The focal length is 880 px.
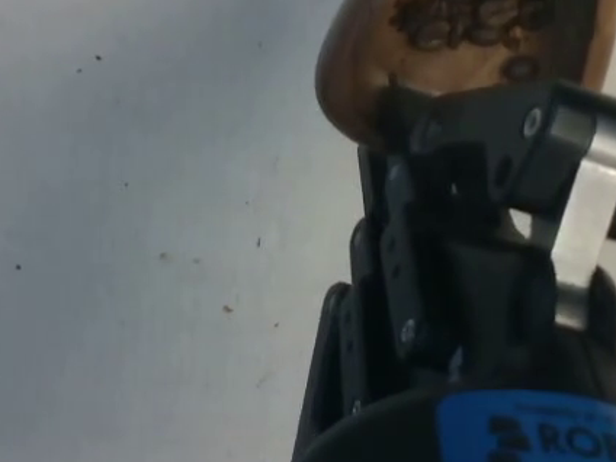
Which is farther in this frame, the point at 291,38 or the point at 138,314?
the point at 138,314

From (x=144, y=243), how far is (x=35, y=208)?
0.052 m

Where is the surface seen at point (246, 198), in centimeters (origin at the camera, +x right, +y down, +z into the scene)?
(-2.9, -1.5, 41.1)

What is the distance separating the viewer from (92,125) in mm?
390

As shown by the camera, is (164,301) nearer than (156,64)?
No

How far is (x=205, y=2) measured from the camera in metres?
0.367

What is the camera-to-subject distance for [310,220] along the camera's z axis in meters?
0.418

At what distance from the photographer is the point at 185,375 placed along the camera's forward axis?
46.0 centimetres

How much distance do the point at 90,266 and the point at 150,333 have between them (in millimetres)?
48

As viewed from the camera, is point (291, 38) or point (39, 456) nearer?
point (291, 38)

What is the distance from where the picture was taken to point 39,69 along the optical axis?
37.6cm

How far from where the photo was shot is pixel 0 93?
38.1 cm

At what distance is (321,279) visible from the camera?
0.435m

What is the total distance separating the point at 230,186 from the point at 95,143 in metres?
0.063

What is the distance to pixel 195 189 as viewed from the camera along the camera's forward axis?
0.408 m

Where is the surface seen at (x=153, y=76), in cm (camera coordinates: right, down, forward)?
(-6.6, -6.6, 38.0)

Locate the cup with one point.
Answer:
[467, 2]

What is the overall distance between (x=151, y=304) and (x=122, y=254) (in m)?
0.031
